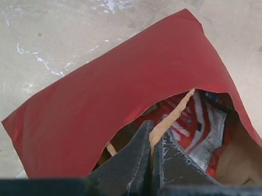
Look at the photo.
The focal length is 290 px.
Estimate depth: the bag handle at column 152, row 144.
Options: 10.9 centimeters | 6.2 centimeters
10.9 centimeters
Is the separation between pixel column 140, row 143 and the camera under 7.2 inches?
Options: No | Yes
Yes
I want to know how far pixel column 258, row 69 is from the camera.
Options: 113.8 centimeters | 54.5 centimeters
54.5 centimeters
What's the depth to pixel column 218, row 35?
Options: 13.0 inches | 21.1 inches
21.1 inches
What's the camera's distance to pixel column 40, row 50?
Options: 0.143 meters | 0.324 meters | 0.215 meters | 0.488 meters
0.488 meters
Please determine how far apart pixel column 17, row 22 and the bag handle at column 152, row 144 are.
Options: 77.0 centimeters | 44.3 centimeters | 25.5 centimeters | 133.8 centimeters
44.3 centimeters
